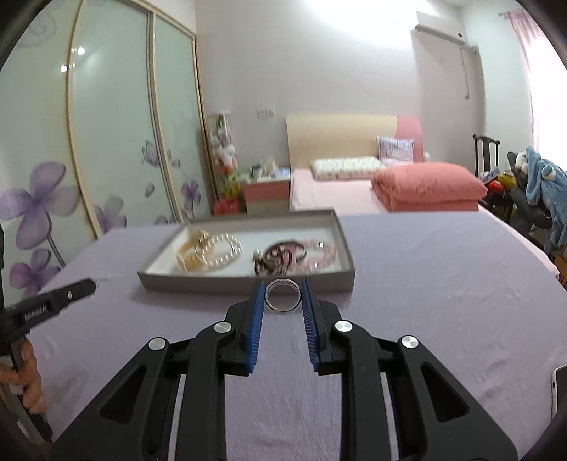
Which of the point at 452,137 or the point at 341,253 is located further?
the point at 452,137

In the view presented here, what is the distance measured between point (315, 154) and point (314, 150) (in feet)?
0.156

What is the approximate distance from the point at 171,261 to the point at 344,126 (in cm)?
209.3

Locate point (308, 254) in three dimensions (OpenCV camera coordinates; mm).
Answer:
(41, 38, 354)

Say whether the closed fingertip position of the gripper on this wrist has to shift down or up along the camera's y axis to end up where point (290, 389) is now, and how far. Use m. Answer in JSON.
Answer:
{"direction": "down", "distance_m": 0.108}

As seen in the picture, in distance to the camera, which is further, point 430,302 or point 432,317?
point 430,302

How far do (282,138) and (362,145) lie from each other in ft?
2.681

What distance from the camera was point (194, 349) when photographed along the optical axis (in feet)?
0.213

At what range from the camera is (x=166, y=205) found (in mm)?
1483

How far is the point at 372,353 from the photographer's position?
0.203 ft

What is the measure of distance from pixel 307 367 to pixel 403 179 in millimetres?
1152

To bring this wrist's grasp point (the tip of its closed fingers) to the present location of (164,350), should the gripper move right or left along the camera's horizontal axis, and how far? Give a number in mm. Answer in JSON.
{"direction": "left", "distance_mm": 42}

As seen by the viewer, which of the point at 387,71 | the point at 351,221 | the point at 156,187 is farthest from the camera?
the point at 387,71

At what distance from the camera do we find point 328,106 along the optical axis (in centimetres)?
193.0

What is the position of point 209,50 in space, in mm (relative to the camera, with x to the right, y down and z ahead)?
(-802, -1957, 1685)

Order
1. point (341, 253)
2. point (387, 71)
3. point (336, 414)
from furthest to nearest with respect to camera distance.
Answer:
point (387, 71), point (341, 253), point (336, 414)

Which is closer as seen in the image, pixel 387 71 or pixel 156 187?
pixel 156 187

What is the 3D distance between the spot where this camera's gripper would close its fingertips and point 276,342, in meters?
0.117

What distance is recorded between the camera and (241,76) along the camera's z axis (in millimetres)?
1836

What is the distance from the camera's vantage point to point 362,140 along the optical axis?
78.21 inches

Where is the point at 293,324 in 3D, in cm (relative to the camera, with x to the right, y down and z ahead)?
(1.2, 10.6, 23.3)

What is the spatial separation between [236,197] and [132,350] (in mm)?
2074

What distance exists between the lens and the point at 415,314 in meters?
0.213

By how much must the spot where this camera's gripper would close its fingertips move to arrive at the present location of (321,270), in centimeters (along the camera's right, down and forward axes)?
(5.4, 2.2, 18.2)

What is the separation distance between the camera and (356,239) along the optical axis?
0.384 m

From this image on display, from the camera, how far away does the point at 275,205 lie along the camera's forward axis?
2.076m

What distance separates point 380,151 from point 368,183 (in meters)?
0.601
